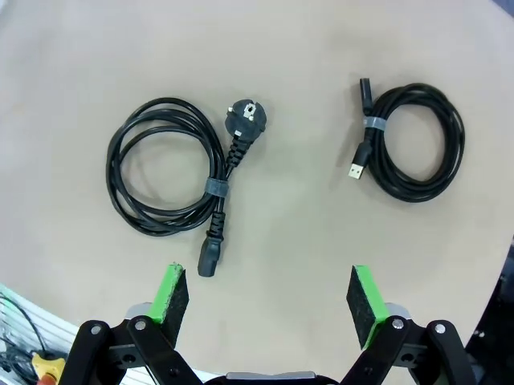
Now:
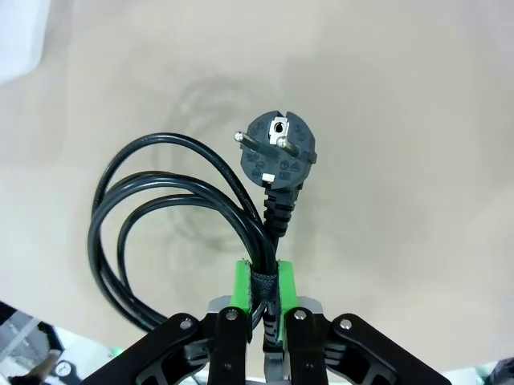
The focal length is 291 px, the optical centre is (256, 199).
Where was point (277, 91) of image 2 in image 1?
[82, 78]
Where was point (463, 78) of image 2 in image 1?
[213, 76]
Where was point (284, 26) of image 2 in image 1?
[99, 37]
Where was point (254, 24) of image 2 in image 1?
[86, 35]
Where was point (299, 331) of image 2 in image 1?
on the gripper
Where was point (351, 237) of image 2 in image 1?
[104, 190]
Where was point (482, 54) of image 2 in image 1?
[240, 58]
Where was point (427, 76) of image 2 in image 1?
[179, 74]
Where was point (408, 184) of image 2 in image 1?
[148, 155]
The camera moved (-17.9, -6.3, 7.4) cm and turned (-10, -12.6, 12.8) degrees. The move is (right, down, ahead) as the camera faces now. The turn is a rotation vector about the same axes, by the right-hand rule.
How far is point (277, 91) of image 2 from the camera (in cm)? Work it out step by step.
Same point in image 1: (82, 78)
Lens distortion: too large to triangulate
Estimated depth ≈ 20.2 cm
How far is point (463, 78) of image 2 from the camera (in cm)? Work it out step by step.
Same point in image 1: (213, 76)
Lens distortion: too large to triangulate
Estimated depth ≈ 17.2 cm
